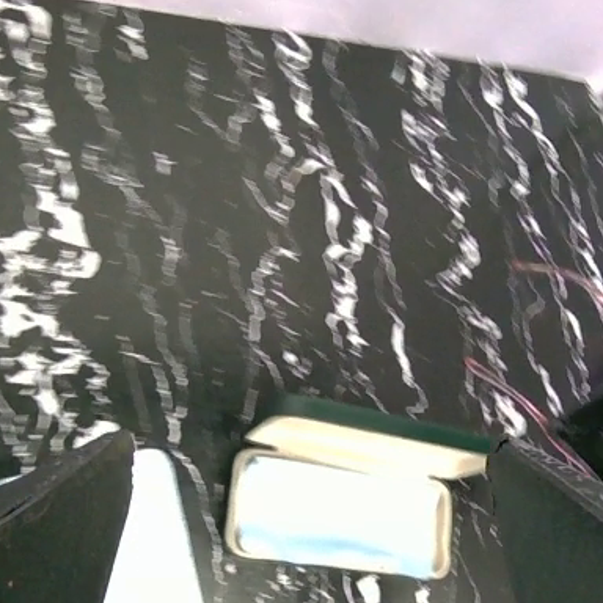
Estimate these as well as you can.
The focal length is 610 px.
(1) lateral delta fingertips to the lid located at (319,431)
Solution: Right 0.003 m
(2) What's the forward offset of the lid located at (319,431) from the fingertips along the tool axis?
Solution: 0.119 m
